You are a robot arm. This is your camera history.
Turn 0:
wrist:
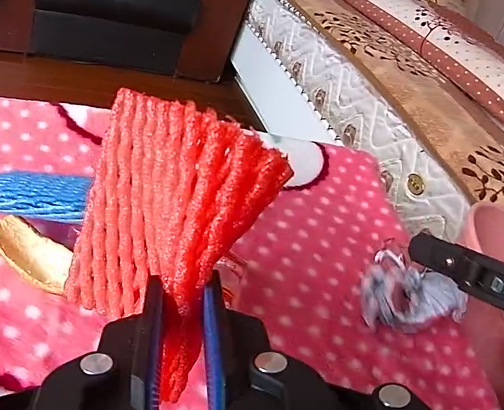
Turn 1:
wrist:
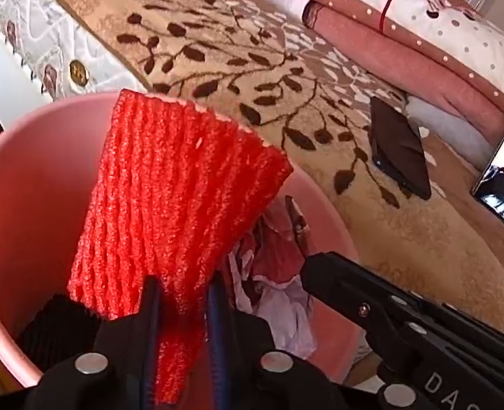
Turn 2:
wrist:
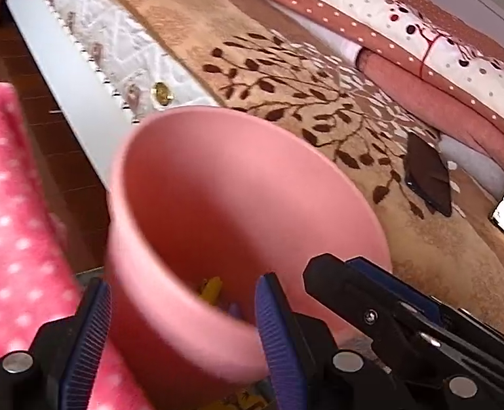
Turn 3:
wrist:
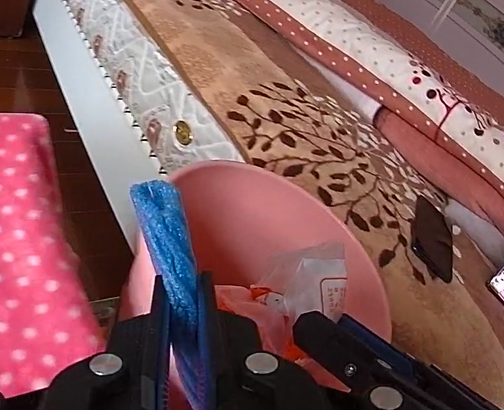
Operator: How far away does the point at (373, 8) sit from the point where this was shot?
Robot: ~1577 mm.
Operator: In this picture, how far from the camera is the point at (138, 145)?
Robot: ~713 mm.
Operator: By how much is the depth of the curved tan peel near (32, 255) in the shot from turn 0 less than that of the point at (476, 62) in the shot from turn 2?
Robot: 314 mm.
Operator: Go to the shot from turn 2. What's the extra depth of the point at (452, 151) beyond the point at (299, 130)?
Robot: ~122 mm.
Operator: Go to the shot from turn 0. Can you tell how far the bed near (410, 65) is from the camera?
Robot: ~866 mm.
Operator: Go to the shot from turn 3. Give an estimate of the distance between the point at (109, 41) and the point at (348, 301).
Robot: ~703 mm.
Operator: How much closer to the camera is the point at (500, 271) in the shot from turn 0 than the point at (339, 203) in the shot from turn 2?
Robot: 207 mm.
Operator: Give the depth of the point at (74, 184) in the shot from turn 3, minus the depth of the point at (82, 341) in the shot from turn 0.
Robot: 776 mm.
